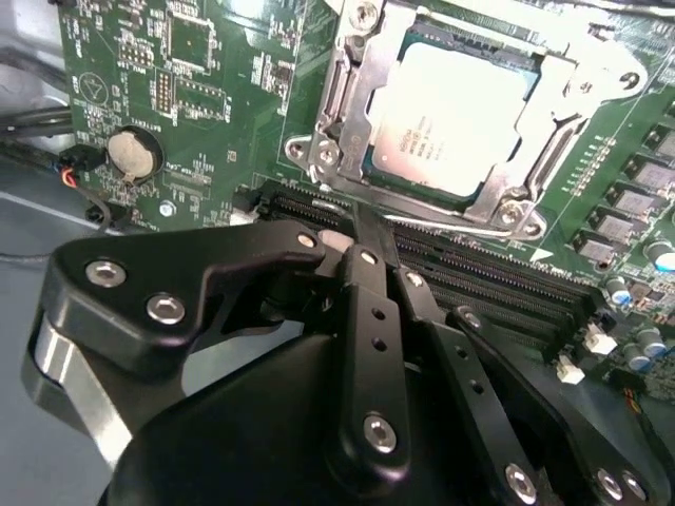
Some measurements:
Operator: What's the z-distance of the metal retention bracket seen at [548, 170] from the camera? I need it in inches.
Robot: 6 in
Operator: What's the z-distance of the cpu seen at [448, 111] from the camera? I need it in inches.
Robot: 5 in
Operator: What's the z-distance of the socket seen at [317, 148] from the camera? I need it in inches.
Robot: 6 in
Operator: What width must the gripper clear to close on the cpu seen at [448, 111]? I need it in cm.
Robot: 5 cm
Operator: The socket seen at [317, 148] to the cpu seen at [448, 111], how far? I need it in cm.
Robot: 5 cm
